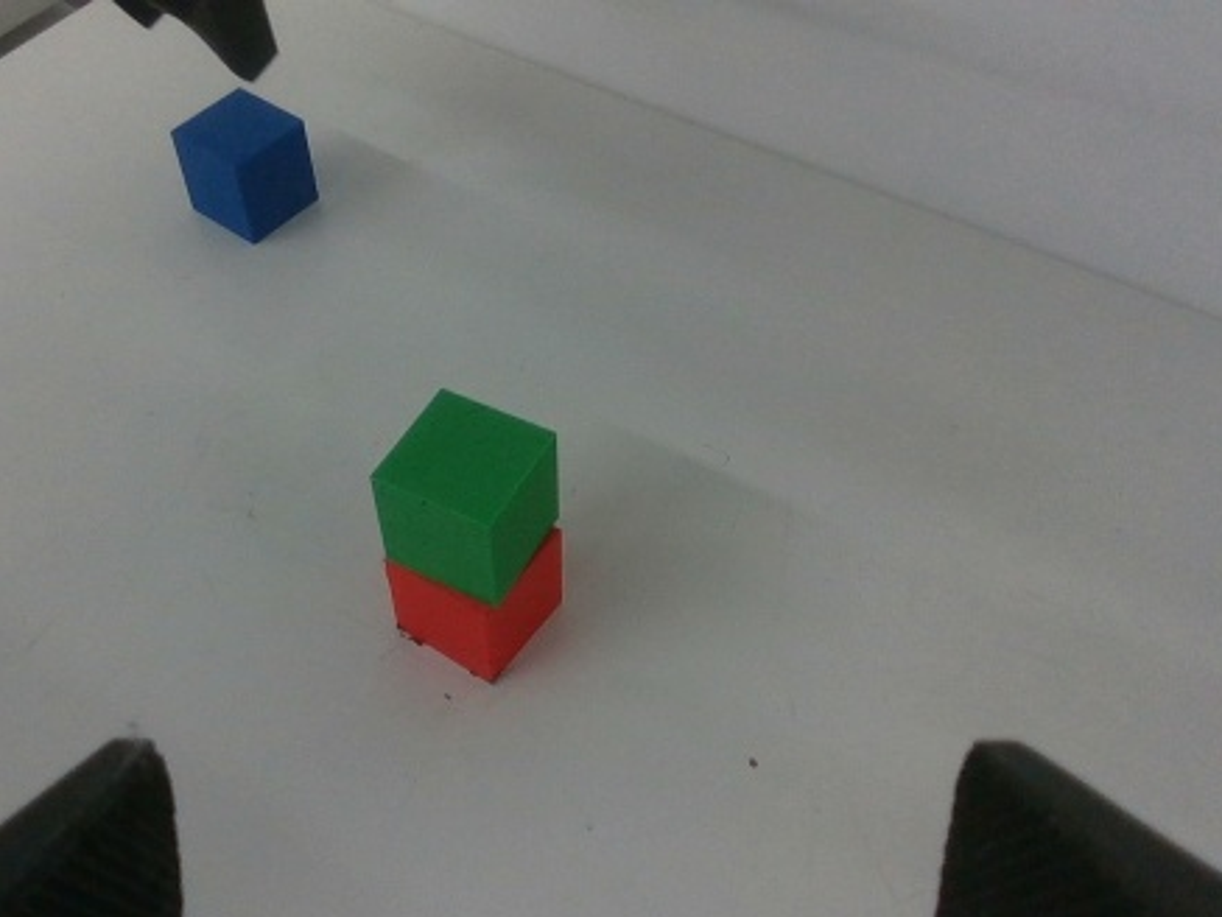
1. In image coordinates, is the blue cube @ 239,141 located right or left of the red cube @ 473,630?
left
2. in this photo, which way does the blue cube @ 239,141 have to slide to end up at the green cube @ 468,473: right or left?
right
3. Toward the blue cube @ 239,141 in the image: is the red cube @ 473,630 moved up or down?
up
4. Moving the green cube @ 468,473 toward the blue cube @ 239,141: up or down, as seen in the picture?
up
5. With fingers that open to 17 centimetres, is the blue cube @ 239,141 narrow enough for the gripper to close around it?
yes
